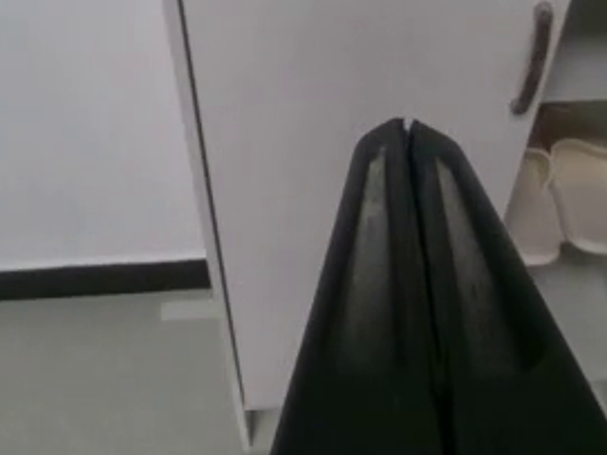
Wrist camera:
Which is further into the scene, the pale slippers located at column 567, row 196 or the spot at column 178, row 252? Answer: The spot at column 178, row 252
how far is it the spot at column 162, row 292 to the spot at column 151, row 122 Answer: 339 mm
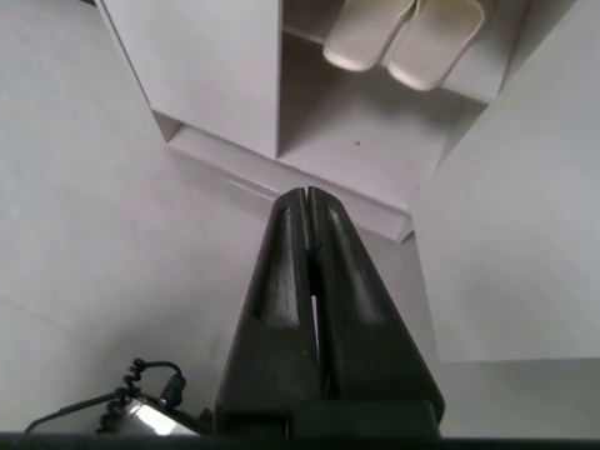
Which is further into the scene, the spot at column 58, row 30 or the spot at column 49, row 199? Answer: The spot at column 58, row 30
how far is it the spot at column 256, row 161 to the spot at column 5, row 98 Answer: 646 mm
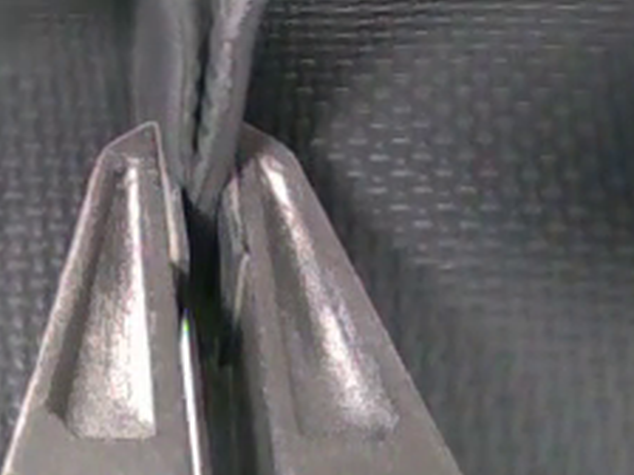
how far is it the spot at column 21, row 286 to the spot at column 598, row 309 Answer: 87 mm
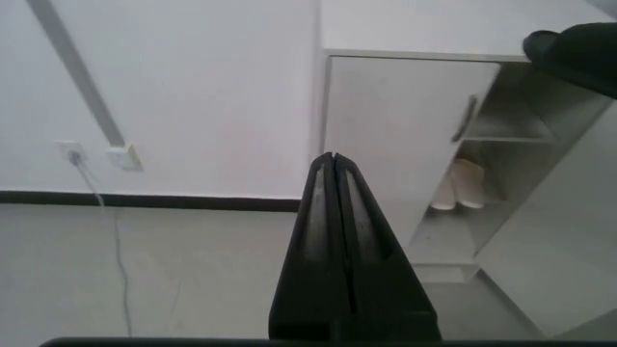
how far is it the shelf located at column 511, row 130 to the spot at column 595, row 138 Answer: 133 mm
